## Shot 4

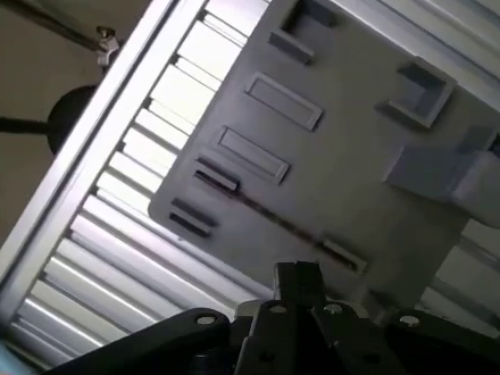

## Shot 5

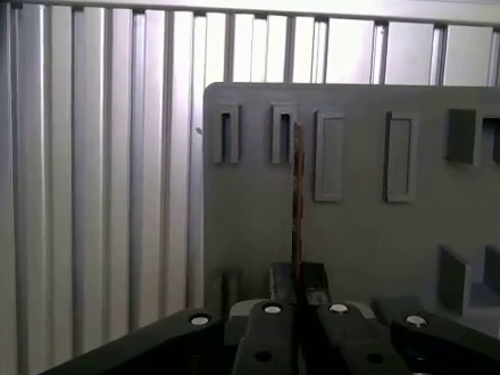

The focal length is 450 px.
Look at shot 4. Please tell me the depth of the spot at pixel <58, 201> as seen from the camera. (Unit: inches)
Approximately 14.0 in.
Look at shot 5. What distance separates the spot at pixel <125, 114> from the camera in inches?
Approximately 11.8 in.
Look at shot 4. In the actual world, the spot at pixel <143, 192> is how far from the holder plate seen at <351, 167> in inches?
Approximately 6.3 in.
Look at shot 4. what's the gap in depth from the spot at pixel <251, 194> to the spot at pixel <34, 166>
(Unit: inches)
Approximately 32.2 in.
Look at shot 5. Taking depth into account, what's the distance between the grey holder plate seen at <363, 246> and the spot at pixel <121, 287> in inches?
Approximately 6.7 in.
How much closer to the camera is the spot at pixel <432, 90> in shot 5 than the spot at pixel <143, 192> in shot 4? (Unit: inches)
2.6 in.
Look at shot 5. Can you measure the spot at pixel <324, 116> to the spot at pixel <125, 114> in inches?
Approximately 5.2 in.
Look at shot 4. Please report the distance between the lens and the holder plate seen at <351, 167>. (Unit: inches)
Approximately 13.3 in.
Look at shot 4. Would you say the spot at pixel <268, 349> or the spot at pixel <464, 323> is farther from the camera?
The spot at pixel <464, 323>.
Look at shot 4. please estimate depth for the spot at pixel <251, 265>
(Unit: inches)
Approximately 13.7 in.
